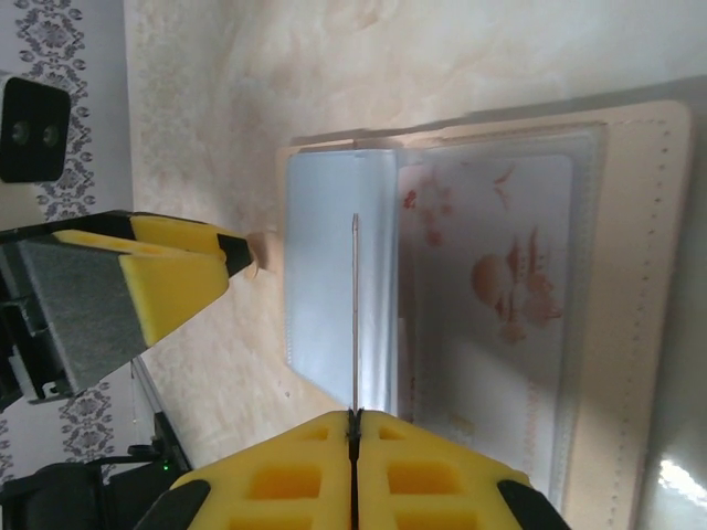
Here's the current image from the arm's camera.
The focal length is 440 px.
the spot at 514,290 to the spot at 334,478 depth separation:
45 mm.
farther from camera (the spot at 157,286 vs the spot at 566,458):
The spot at 157,286.
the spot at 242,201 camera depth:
259 mm.
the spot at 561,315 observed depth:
103 mm.
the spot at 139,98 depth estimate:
471 mm.
